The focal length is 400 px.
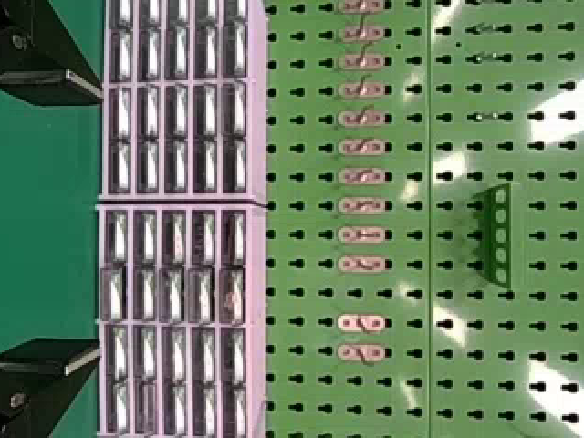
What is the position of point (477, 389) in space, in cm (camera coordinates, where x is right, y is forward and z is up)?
(29.7, 63.2, -27.4)

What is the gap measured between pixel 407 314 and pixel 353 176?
0.800ft

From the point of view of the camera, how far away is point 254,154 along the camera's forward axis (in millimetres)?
545

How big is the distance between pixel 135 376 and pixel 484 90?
0.682 meters

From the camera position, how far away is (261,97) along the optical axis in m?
0.595

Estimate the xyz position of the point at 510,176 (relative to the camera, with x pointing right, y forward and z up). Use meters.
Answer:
(0.352, 0.644, 0.069)

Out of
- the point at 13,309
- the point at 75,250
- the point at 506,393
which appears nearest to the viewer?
the point at 13,309

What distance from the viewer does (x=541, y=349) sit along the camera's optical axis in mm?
627

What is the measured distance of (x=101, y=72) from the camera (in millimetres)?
542

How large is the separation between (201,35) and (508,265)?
0.544 metres

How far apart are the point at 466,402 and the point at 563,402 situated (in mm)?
147

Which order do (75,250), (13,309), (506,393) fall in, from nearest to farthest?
(13,309), (75,250), (506,393)

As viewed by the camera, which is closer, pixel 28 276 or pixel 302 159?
pixel 28 276

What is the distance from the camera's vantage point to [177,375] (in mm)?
512

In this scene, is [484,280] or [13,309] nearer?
[13,309]

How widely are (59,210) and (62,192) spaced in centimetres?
2.3

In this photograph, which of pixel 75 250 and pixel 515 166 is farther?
pixel 515 166

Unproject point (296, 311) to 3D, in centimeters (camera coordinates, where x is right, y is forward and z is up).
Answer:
(0.7, 65.9, -15.4)

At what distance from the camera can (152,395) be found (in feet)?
1.690

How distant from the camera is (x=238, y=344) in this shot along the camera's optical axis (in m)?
0.515

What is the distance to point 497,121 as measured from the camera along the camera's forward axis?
0.644m

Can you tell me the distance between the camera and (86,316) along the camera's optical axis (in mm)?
504

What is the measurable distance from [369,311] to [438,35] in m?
0.469
